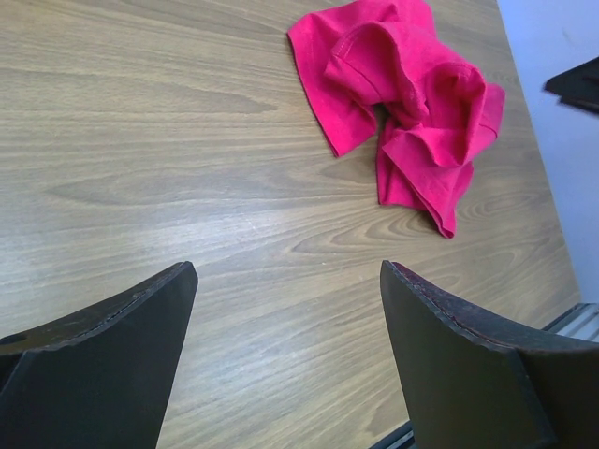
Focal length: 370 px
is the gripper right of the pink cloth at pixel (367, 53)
No.
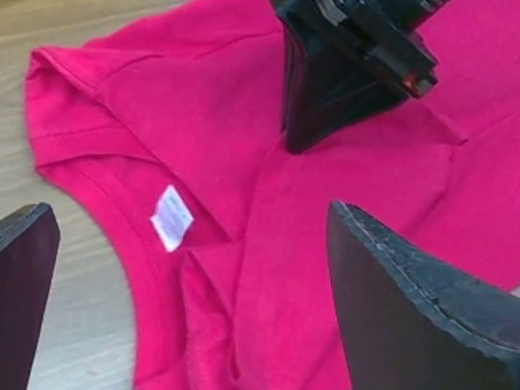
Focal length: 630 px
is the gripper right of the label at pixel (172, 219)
Yes.
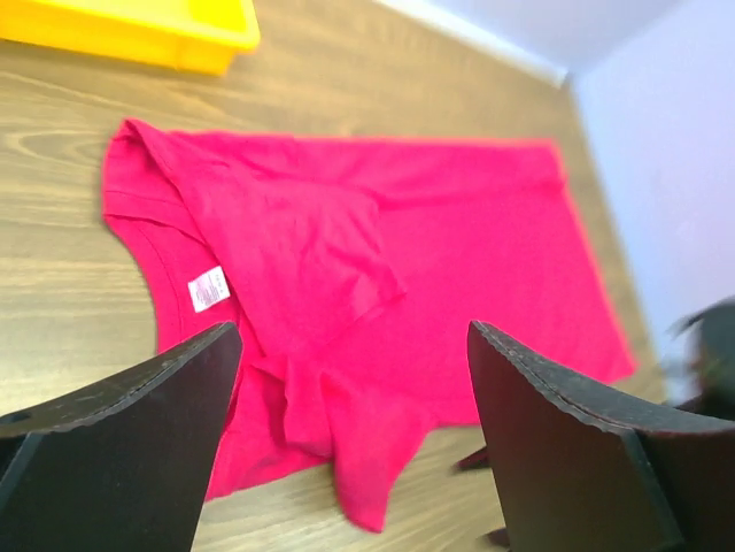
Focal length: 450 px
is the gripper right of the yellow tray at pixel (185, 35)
Yes.
